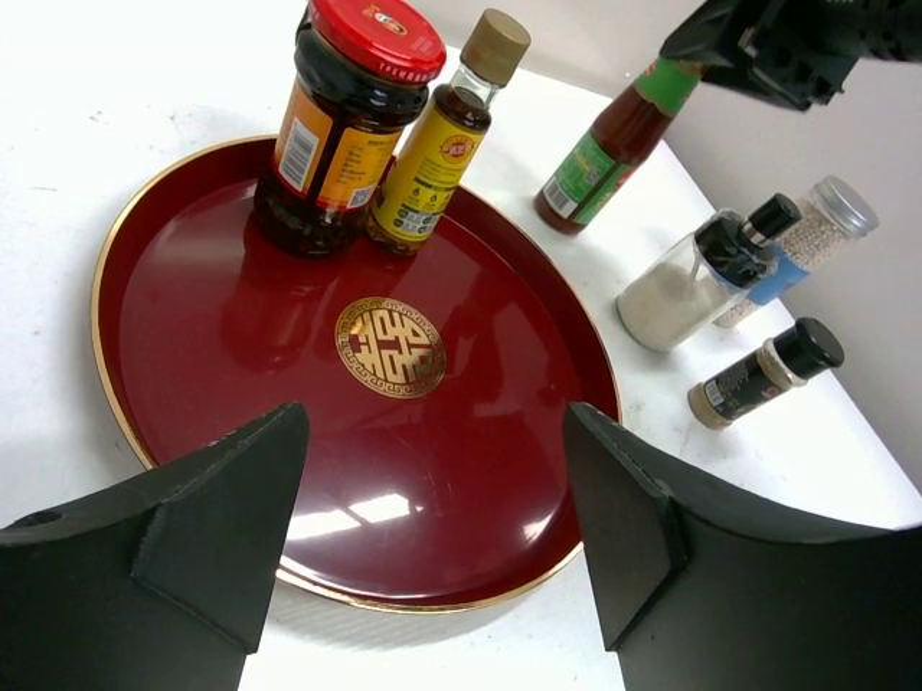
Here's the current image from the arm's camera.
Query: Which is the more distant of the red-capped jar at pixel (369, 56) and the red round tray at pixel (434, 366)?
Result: That would be the red round tray.
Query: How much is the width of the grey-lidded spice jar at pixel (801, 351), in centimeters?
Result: My estimate is 3.5 cm.
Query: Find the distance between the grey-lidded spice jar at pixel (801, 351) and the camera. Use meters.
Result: 0.380 m or so.
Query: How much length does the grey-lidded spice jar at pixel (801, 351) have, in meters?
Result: Looks like 0.110 m.
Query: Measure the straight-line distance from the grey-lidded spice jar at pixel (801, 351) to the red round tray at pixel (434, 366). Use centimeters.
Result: That's roughly 25.3 cm.
